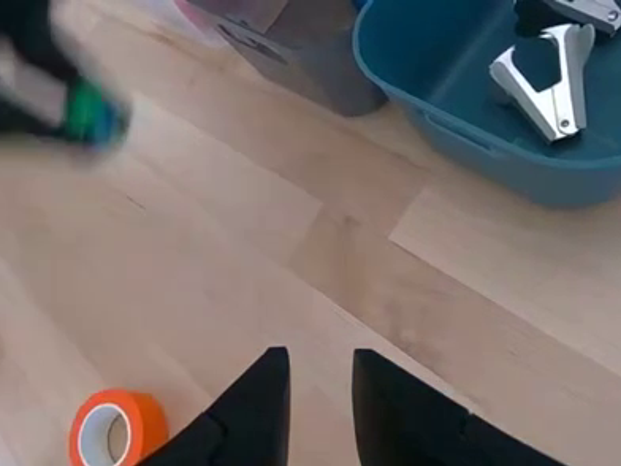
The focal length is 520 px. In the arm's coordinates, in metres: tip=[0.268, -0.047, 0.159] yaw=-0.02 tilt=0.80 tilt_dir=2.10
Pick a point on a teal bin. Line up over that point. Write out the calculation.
Teal bin: pixel (428, 42)
Where the gripper would land: (460, 413)
Offset right in the image ≈ 0.007 m (measured parallel to the ground, though from here the point appears left of the landing spot)
Offset up in the image ≈ 0.196 m
Image right, in the arm's axes = (cos(yaw), sin(yaw)) = (cos(-0.02), sin(-0.02)) = (1.000, -0.020)
Image up, in the arm's axes = (-sin(yaw), cos(yaw)) = (0.020, 1.000)
Move = offset right · image right + offset up · image up = 0.007 · (1.000, -0.020) + 0.196 · (0.020, 1.000) = (0.011, 0.196) m
Goal = tip + move = (0.268, -0.047) + (0.011, 0.196) = (0.279, 0.149) m
Length of the move = √(0.011² + 0.196²) = 0.196 m
Lined up to begin with (within 0.02 m)? 0.196 ≥ 0.02, so no
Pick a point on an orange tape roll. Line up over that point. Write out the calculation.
Orange tape roll: pixel (114, 406)
Where the gripper would land: (460, 413)
Offset right in the image ≈ -0.205 m
Offset up in the image ≈ 0.007 m
Image right, in the arm's axes = (cos(yaw), sin(yaw)) = (cos(-0.02), sin(-0.02)) = (1.000, -0.020)
Image up, in the arm's axes = (-sin(yaw), cos(yaw)) = (0.020, 1.000)
Move = offset right · image right + offset up · image up = -0.205 · (1.000, -0.020) + 0.007 · (0.020, 1.000) = (-0.205, 0.011) m
Goal = tip + move = (0.268, -0.047) + (-0.205, 0.011) = (0.063, -0.036) m
Length of the move = √((-0.205)² + 0.011²) = 0.205 m
Lined up to begin with (within 0.02 m)? 0.205 ≥ 0.02, so no
